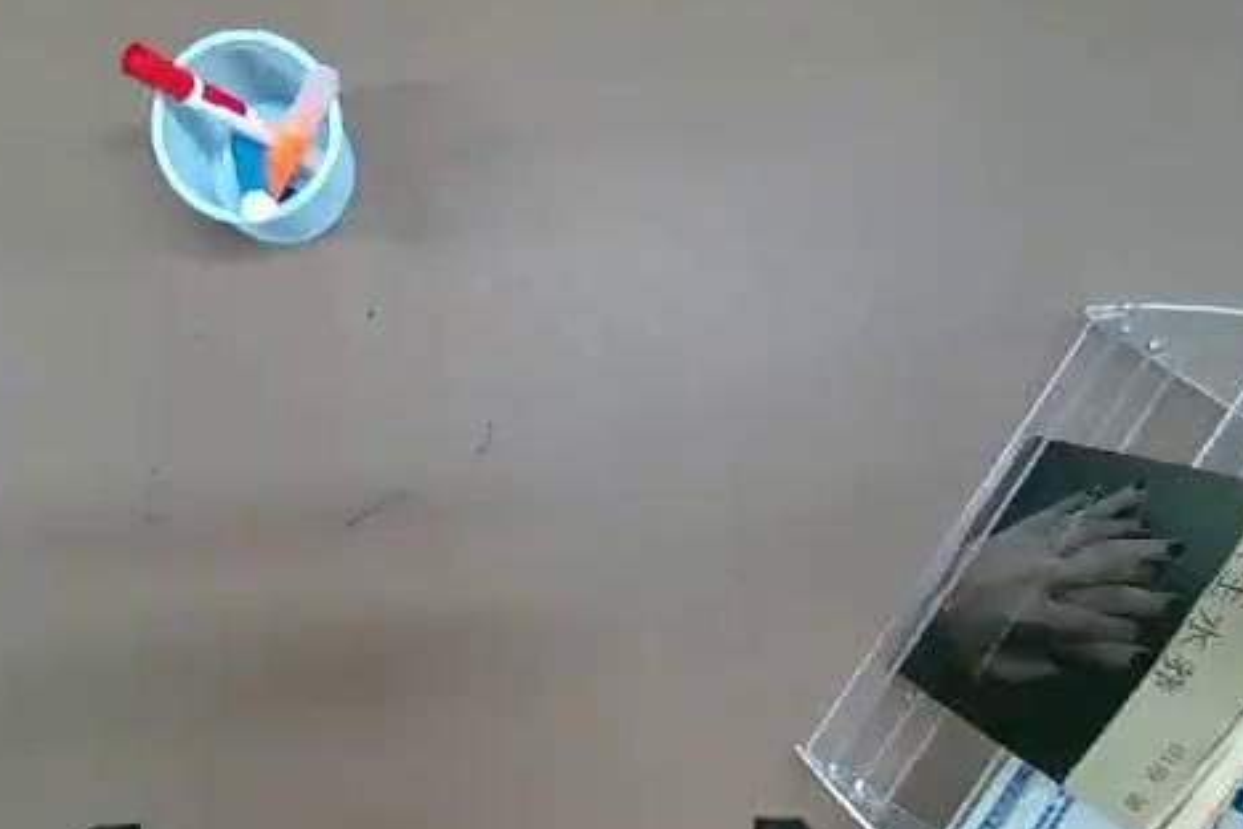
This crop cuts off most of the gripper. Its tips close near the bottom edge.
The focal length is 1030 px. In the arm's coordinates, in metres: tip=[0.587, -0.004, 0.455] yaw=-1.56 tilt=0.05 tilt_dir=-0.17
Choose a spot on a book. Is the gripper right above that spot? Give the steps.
Book: at (1140, 609)
Where the gripper would land: (497, 509)
Gap right in the picture ≈ 0.301 m
Gap up in the picture ≈ -0.035 m
Picture right, in the arm's axes = (cos(yaw), sin(yaw)) = (cos(-1.56), sin(-1.56)) = (0.011, -1.000)
Picture up, in the arm's axes = (-sin(yaw), cos(yaw)) = (1.000, 0.011)
Move = gap right * picture right + gap up * picture up = 0.301 * (0.011, -1.000) + (-0.035) * (1.000, 0.011) = (-0.032, -0.301) m
Target = tip + move = (0.587, -0.004) + (-0.032, -0.301) = (0.555, -0.305) m
Distance to move = sqrt((-0.032)^2 + (-0.301)^2) = 0.303 m
Lined up (within 0.02 m)? 0.303 >= 0.02, so no
